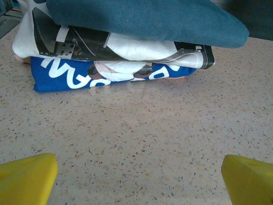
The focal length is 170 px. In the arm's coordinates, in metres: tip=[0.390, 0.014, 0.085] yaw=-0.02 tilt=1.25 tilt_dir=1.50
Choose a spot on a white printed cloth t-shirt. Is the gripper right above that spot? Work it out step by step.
White printed cloth t-shirt: pixel (128, 45)
Spot straight below the gripper: (125, 198)
Gap right in the image: about -0.014 m
Gap up in the image: about 0.126 m
Image right, in the arm's axes = (cos(yaw), sin(yaw)) = (cos(-0.02), sin(-0.02)) = (1.000, -0.020)
Image up, in the arm's axes = (-sin(yaw), cos(yaw)) = (0.020, 1.000)
Move = gap right * image right + gap up * image up = -0.014 * (1.000, -0.020) + 0.126 * (0.020, 1.000) = (-0.011, 0.126) m
Target = tip + move = (0.390, 0.014) + (-0.011, 0.126) = (0.379, 0.140) m
Distance to move = sqrt((-0.011)^2 + 0.126^2) = 0.126 m
Lined up (within 0.02 m)? 0.126 >= 0.02, so no
